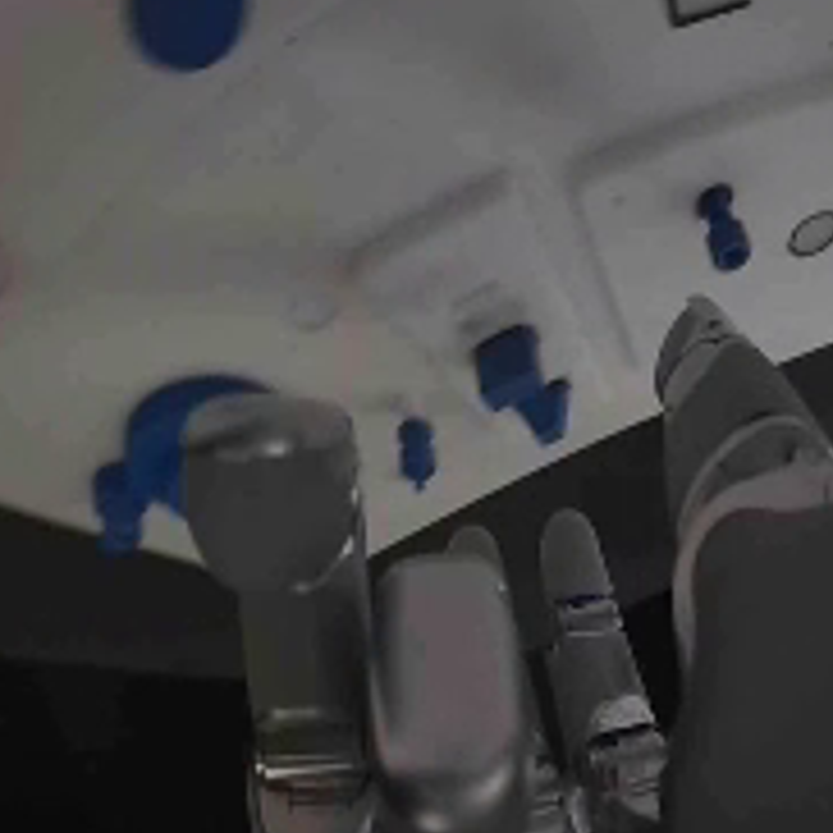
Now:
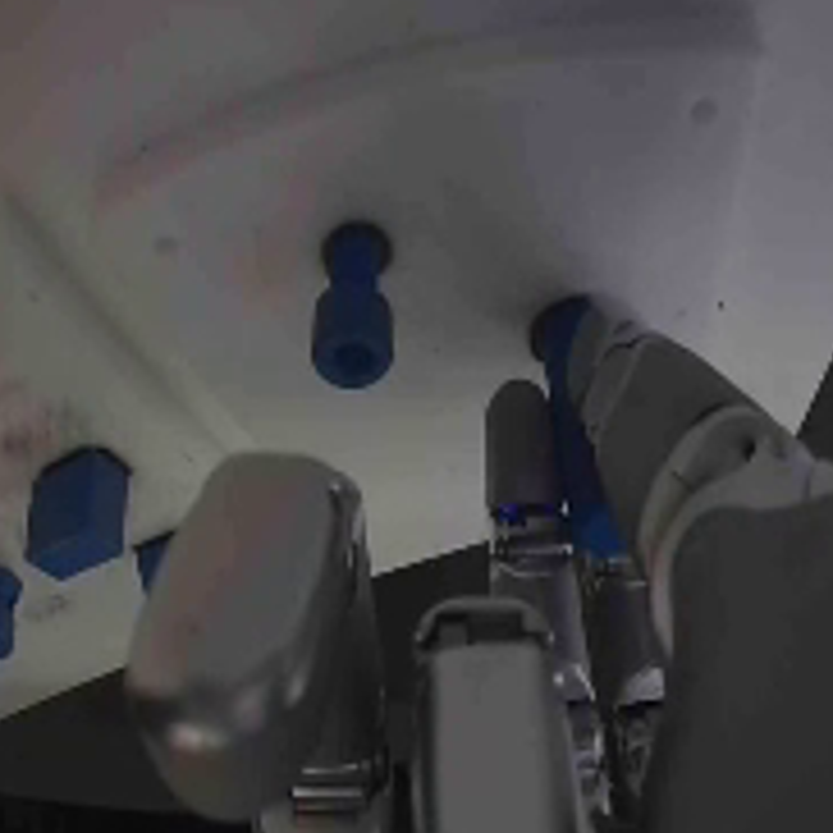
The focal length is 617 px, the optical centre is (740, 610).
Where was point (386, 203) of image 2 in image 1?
[734, 175]
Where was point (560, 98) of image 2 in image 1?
[828, 117]
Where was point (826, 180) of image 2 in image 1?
out of view
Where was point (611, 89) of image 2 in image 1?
out of view
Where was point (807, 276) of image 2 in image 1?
out of view
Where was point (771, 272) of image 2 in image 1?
out of view
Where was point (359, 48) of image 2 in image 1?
[733, 100]
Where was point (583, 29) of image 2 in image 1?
out of view
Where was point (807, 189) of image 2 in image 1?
out of view
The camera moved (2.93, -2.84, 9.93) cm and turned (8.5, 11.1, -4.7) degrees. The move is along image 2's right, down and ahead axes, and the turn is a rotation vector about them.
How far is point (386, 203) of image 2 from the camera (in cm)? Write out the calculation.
Match in image 1: (734, 175)
Lens distortion: too large to triangulate
Estimated depth ≈ 8.2 cm
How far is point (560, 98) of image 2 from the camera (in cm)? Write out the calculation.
Match in image 1: (828, 117)
Lens distortion: too large to triangulate
Estimated depth ≈ 8.1 cm
